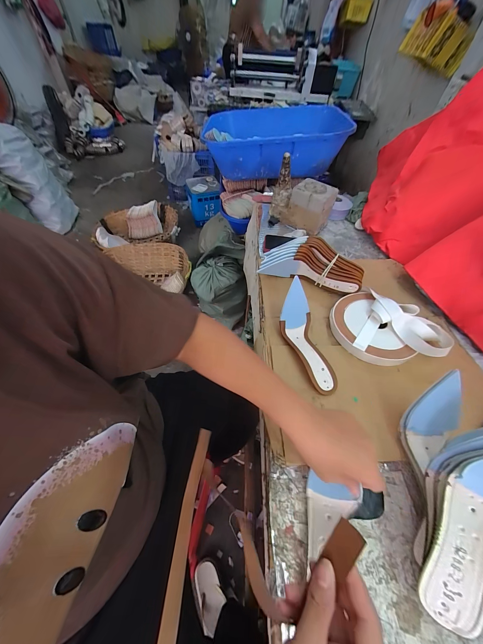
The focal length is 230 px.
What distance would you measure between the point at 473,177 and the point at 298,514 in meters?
0.817

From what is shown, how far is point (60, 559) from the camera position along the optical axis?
0.185m

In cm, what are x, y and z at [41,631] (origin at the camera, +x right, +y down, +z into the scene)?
(-14.7, 22.7, 16.7)

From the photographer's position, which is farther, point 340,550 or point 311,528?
point 311,528

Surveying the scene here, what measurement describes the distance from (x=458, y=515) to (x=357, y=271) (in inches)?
18.07

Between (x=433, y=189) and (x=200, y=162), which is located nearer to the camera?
(x=433, y=189)

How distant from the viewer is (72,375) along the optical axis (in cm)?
21.9

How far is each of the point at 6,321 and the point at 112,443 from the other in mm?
151

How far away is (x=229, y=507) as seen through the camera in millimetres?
900

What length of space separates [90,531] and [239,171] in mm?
1147

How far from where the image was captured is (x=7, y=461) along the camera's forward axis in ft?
0.567

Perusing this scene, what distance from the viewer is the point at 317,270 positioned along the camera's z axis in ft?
1.864

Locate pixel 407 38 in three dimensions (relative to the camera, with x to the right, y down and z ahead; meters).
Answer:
(0.662, -1.132, 0.913)

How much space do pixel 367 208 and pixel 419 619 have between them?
92.7 cm

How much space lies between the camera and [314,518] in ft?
1.075

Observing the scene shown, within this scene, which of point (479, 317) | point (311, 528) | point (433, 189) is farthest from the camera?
point (433, 189)

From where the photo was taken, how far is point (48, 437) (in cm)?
19.3

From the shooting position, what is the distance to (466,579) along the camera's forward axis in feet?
0.826

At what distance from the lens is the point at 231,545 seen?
0.832 m

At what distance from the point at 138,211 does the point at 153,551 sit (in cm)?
218.4

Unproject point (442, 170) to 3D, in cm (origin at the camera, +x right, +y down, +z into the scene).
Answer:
(52.4, -39.5, 59.5)

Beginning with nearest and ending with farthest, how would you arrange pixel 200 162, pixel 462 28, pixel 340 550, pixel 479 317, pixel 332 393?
pixel 340 550, pixel 332 393, pixel 479 317, pixel 462 28, pixel 200 162

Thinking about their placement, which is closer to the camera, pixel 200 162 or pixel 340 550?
pixel 340 550
